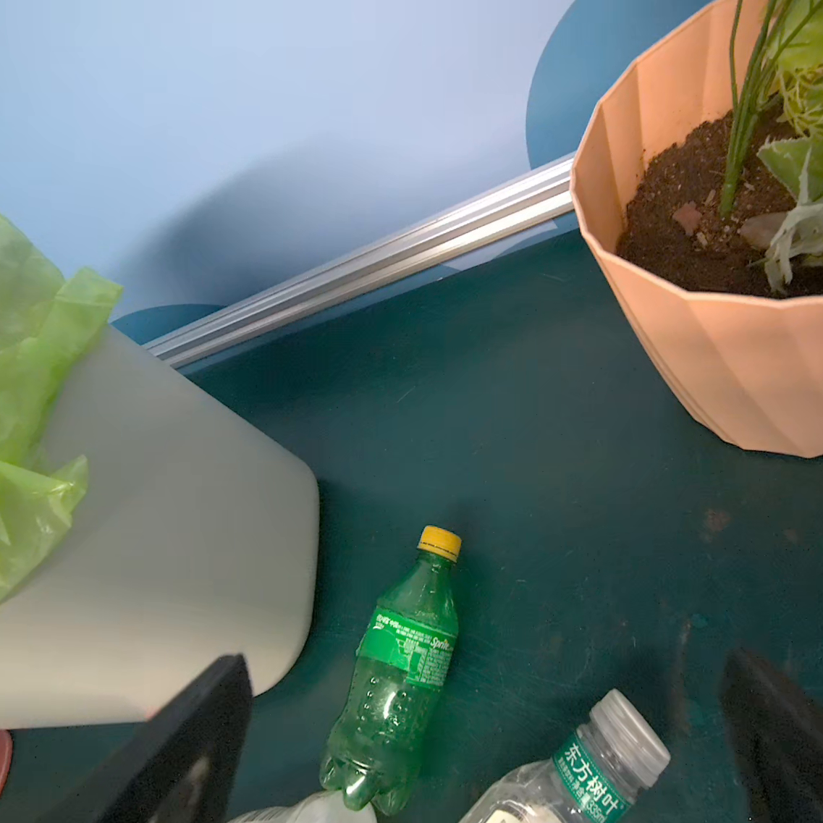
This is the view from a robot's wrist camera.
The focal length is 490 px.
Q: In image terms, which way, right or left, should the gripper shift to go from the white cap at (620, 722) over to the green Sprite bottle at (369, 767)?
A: Left.
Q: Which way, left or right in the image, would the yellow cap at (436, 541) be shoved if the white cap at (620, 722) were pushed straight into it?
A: Left.
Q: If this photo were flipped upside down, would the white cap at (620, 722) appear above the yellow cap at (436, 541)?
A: Yes.
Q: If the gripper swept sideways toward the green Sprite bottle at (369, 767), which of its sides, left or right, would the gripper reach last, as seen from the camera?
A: Left.
